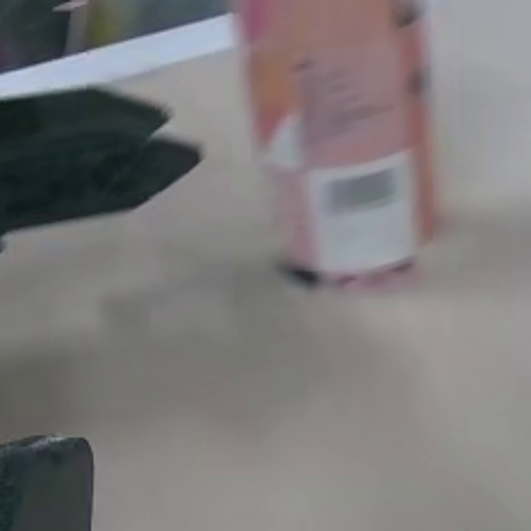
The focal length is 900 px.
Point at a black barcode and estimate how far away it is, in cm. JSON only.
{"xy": [363, 192], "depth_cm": 33.5}
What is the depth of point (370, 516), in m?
0.253
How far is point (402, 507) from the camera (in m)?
0.255
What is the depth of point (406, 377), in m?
0.305
